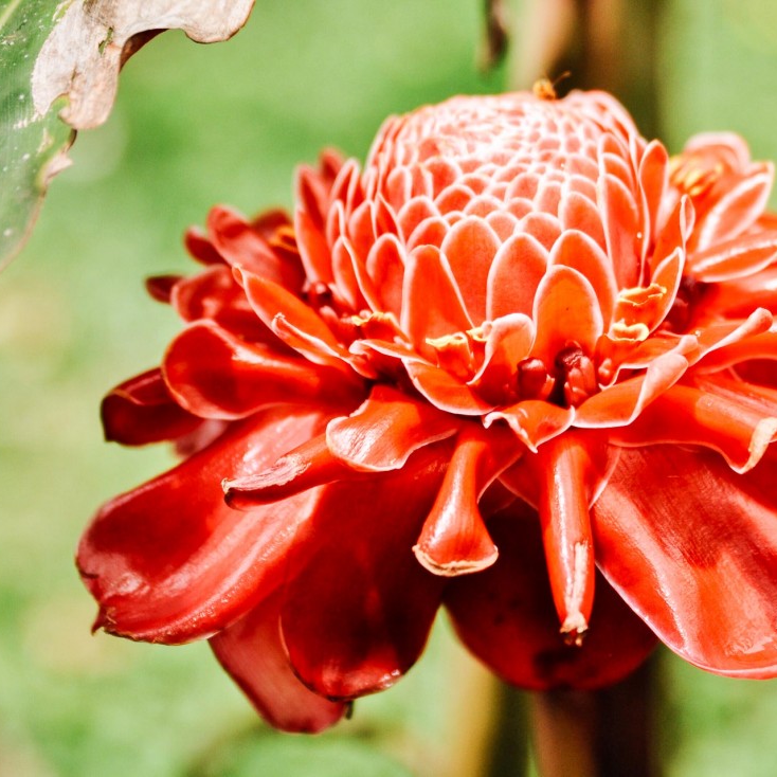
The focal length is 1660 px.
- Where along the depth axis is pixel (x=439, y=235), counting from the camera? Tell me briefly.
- It's roughly 302 mm from the lens.
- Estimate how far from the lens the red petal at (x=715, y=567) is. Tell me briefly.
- Somewhere near 283 mm.
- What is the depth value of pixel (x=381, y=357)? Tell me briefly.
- About 298 mm.
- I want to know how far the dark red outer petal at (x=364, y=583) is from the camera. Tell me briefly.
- Depth: 288 mm.
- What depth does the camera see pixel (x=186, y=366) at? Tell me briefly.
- It's 302 mm away.
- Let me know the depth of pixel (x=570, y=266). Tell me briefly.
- Depth: 296 mm.
